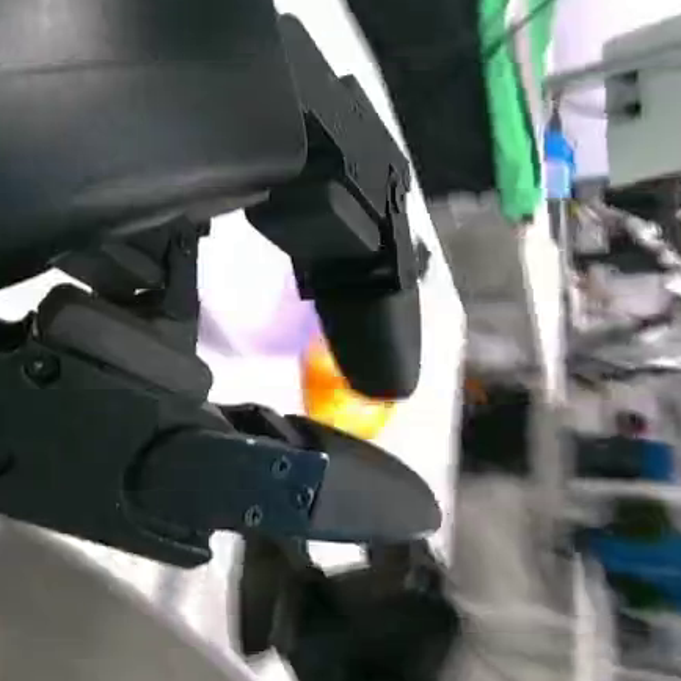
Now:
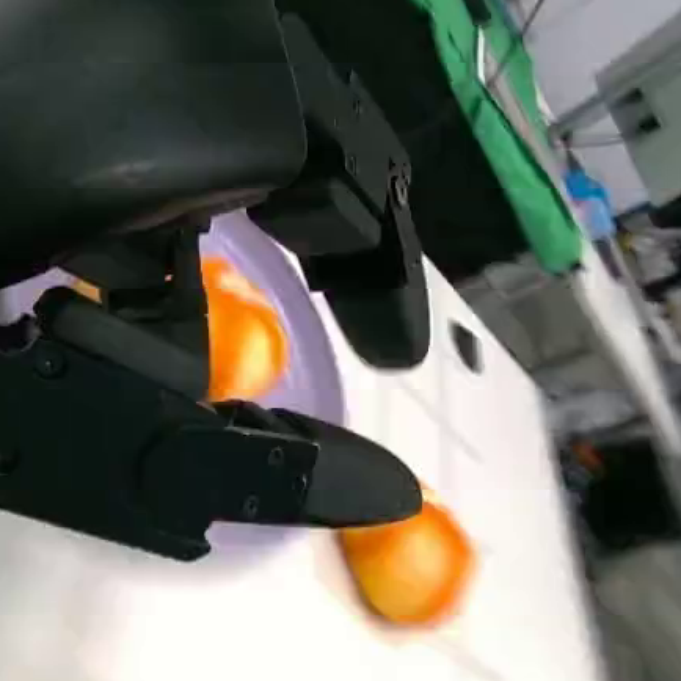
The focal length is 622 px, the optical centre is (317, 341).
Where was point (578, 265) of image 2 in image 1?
[529, 218]
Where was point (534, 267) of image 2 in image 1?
[492, 207]
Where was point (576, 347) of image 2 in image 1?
[501, 291]
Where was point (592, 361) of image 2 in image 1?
[509, 308]
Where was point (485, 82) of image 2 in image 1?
[508, 27]
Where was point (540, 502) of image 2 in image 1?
[439, 402]
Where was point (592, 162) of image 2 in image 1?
[572, 127]
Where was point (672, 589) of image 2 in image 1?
[504, 516]
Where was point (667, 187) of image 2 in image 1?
[627, 172]
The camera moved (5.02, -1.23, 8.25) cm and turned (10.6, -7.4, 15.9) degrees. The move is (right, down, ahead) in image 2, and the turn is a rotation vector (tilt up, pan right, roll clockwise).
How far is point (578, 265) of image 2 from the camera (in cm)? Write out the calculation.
In image 1: (529, 218)
Lens distortion: small
Corrected for the turn = (529, 218) rotated by (-10.6, 7.4, -15.9) degrees = (587, 265)
Parallax in x = 587 - 578 = 9 px, too small to triangulate
Depth: about 98.0 cm
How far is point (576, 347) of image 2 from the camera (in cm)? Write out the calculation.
In image 1: (501, 291)
Lens distortion: small
Corrected for the turn = (501, 291) rotated by (-10.6, 7.4, -15.9) degrees = (584, 343)
Parallax in x = 584 - 576 = 8 px, too small to triangulate
Depth: about 123.8 cm
